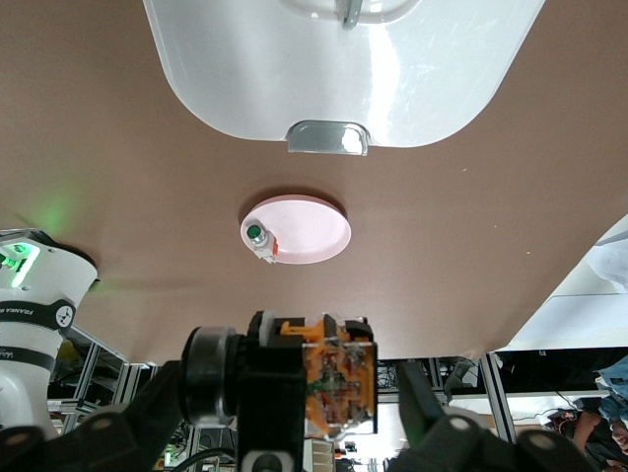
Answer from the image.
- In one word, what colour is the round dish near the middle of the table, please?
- Pink
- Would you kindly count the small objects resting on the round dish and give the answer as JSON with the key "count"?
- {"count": 1}
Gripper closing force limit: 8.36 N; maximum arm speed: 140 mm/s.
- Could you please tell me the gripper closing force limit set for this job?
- The gripper closing force limit is 8.36 N.
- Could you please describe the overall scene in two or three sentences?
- The camera looks past a gripper at a brown work surface, with a large glossy white container at the top and a round dish near the middle. Part of a white robot arm with a glowing green light is on the left. Metal framing and part of a person are visible towards the bottom right.
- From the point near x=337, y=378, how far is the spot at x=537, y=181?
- Somewhere around 53.8 centimetres.
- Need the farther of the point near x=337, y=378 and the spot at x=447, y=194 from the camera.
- That would be the spot at x=447, y=194.
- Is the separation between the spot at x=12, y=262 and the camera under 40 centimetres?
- No.
